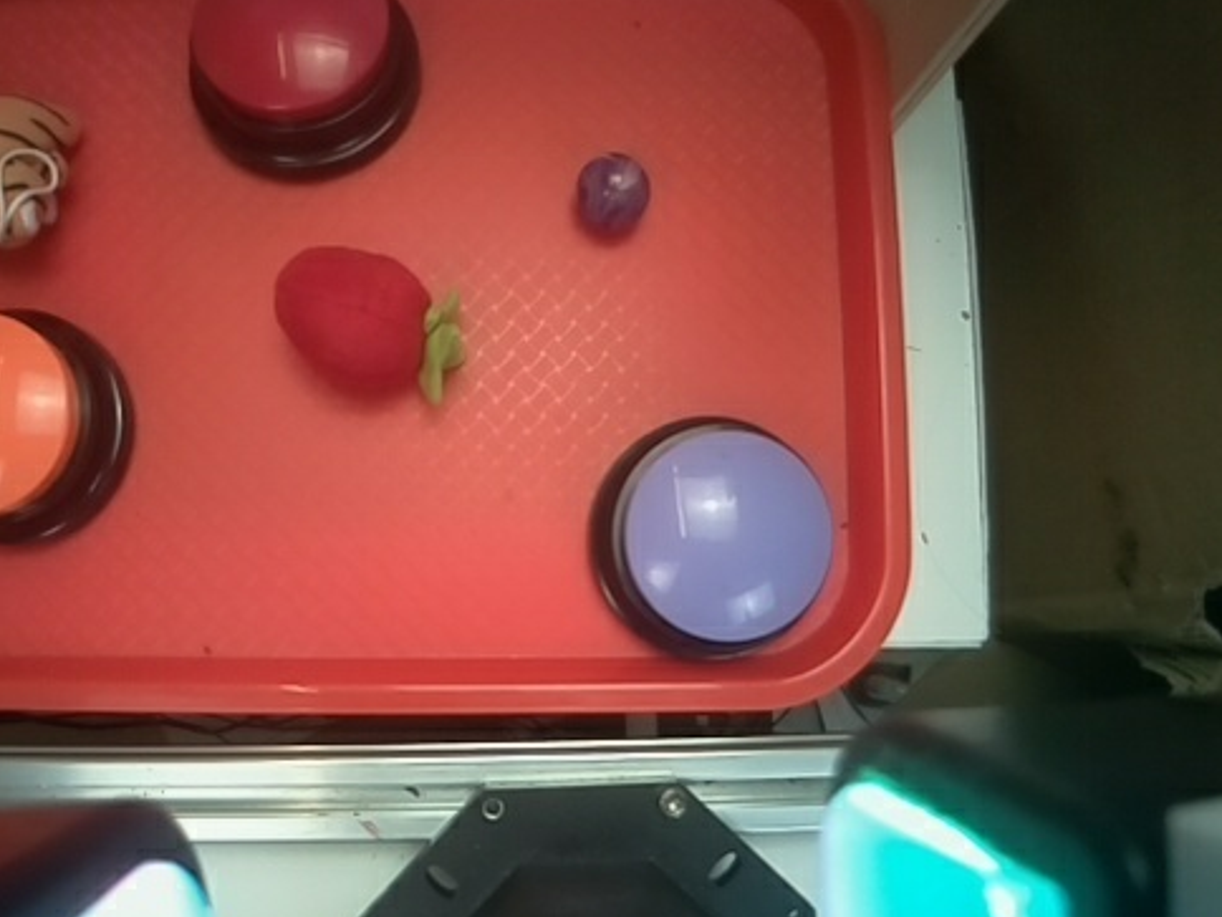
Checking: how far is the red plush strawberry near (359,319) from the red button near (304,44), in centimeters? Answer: 9.0 centimeters
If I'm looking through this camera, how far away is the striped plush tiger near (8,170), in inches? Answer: 10.3 inches
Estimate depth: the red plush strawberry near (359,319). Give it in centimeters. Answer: 25.9 centimeters
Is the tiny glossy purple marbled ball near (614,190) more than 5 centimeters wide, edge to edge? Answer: No
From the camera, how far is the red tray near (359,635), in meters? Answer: 0.280 meters
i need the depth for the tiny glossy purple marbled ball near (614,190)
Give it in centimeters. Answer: 27.5 centimeters
